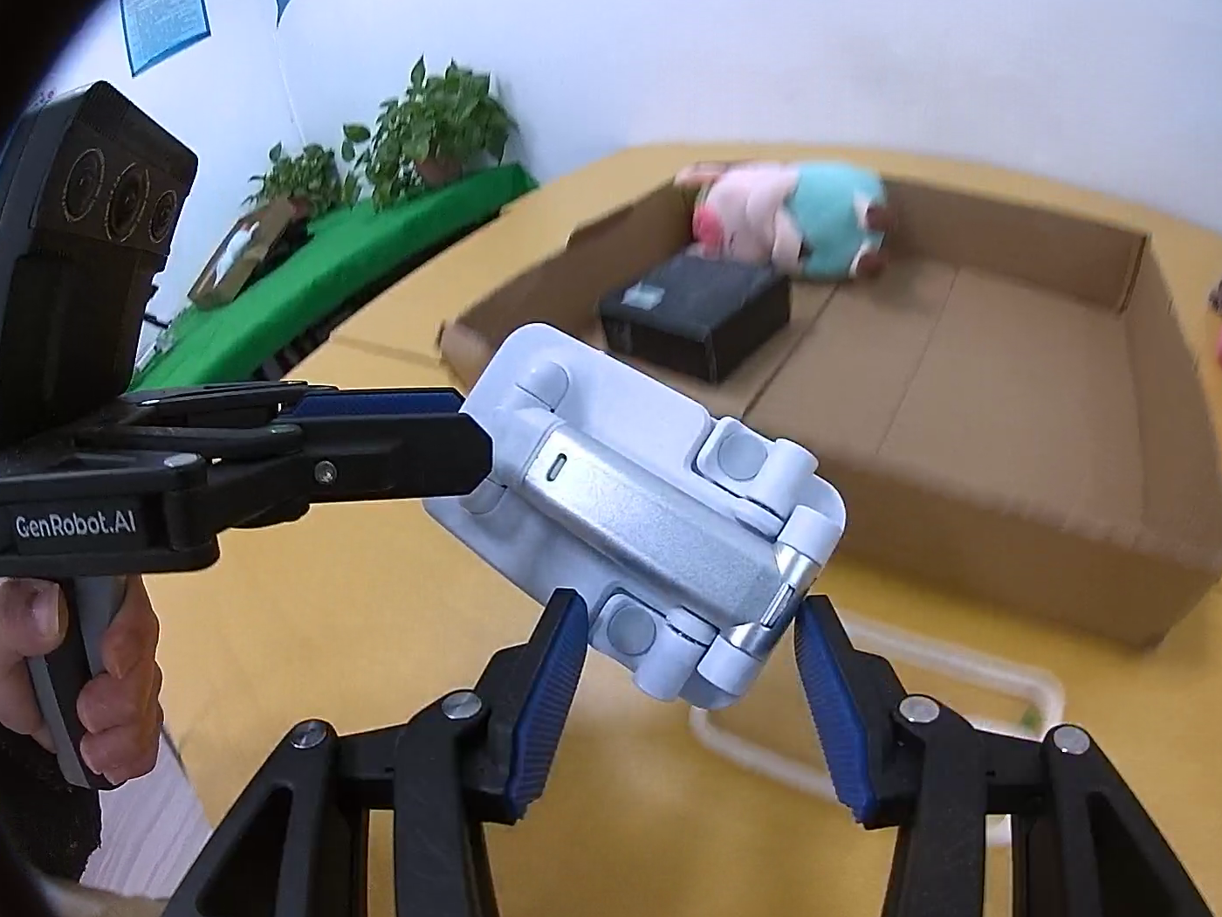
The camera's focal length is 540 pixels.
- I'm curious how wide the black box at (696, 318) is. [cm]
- 12.5 cm
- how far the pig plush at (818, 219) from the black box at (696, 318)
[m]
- 0.148 m
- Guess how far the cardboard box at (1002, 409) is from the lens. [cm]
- 29.8 cm
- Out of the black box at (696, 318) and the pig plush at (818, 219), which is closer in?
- The black box
